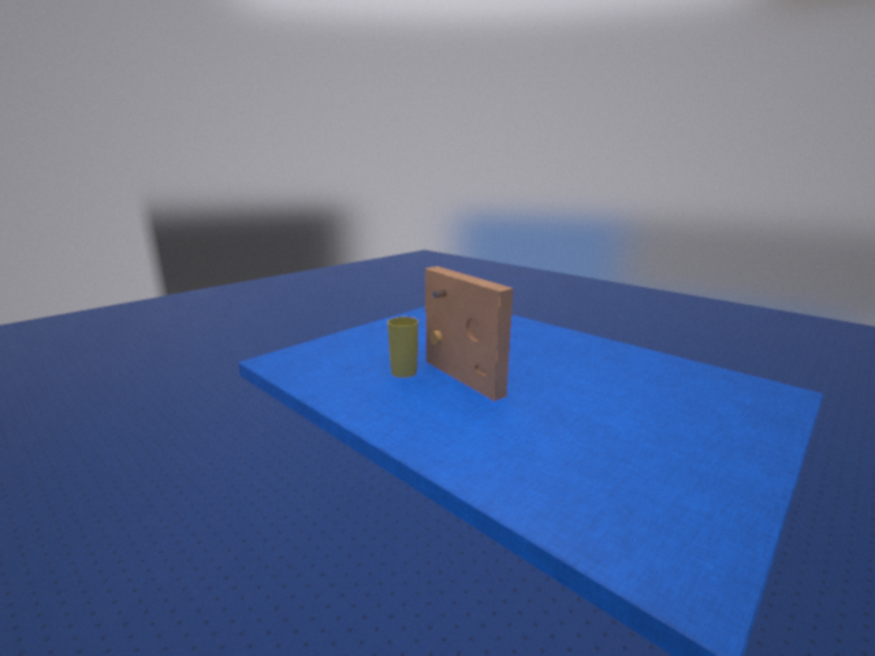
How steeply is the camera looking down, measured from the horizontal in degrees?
19
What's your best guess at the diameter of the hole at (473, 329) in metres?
0.04
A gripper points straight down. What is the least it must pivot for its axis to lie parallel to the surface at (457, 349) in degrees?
0
